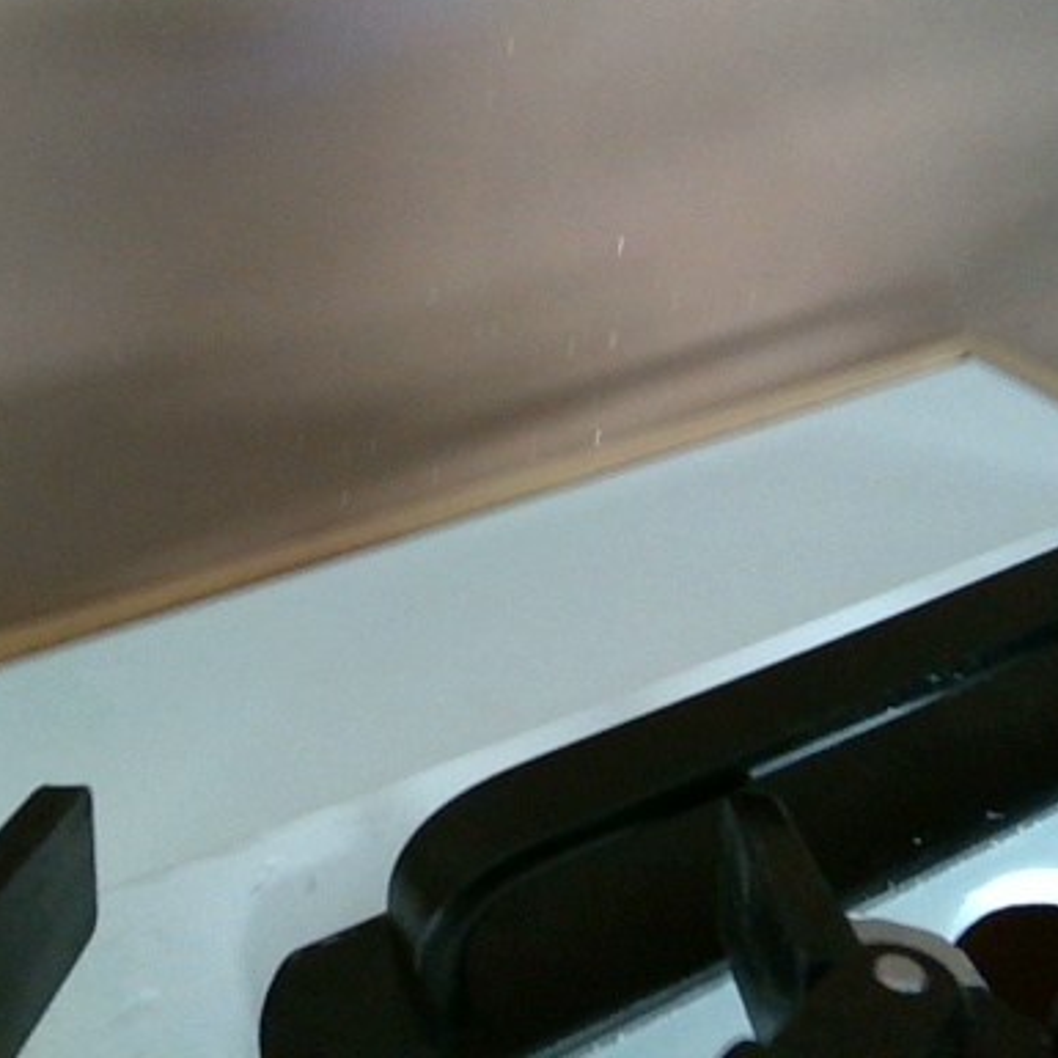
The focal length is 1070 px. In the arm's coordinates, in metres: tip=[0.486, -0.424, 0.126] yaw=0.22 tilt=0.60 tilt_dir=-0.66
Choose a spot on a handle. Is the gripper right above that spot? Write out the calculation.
Handle: pixel (886, 688)
Where the gripper would land: (411, 813)
Error right in the image: about 0.067 m
Error up in the image: about 0.020 m
Image right, in the arm's axes = (cos(yaw), sin(yaw)) = (cos(0.22), sin(0.22)) = (0.976, 0.218)
Image up, in the arm's axes = (-sin(yaw), cos(yaw)) = (-0.218, 0.976)
Move = error right * image right + error up * image up = 0.067 * (0.976, 0.218) + 0.020 * (-0.218, 0.976) = (0.061, 0.034) m
New position = tip + move = (0.486, -0.424) + (0.061, 0.034) = (0.547, -0.390) m
Length of the move = sqrt(0.061^2 + 0.034^2) = 0.070 m
Lined up (within 0.02 m)? 0.070 >= 0.02, so no
